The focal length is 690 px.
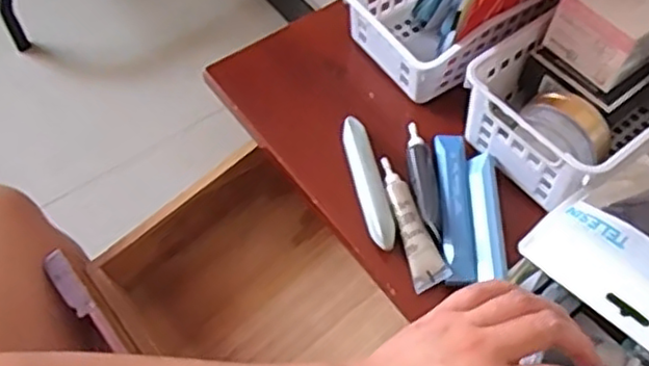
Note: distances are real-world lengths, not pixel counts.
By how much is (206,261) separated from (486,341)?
0.33 meters

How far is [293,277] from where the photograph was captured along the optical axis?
0.64m

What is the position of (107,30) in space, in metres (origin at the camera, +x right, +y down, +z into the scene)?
(-0.428, -0.301, 1.369)

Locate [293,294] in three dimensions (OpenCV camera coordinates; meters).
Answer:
(-0.028, 0.101, 0.629)

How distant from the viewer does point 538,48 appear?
0.53m

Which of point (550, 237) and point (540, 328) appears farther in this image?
point (550, 237)

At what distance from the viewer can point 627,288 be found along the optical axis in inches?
16.73

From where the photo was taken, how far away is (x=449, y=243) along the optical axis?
0.50 meters

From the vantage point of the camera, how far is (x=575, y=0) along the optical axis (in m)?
0.49

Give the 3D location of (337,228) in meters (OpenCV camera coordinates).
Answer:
(0.010, 0.034, 0.524)

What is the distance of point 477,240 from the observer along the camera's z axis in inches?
19.78

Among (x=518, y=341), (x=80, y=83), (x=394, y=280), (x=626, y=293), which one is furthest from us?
(x=80, y=83)

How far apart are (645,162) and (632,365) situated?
135 millimetres

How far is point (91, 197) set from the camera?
1.16m

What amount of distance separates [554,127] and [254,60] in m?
0.26

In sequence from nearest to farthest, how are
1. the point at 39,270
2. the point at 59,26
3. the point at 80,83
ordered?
the point at 39,270 → the point at 59,26 → the point at 80,83

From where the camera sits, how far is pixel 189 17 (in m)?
1.43

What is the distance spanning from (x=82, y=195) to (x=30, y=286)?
62.0 cm

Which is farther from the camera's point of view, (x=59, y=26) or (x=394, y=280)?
(x=59, y=26)

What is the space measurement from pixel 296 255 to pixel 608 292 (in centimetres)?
29.7

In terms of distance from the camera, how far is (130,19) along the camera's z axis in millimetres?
1375

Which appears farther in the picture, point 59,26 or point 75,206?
point 59,26

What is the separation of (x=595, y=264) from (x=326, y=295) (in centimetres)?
25.6
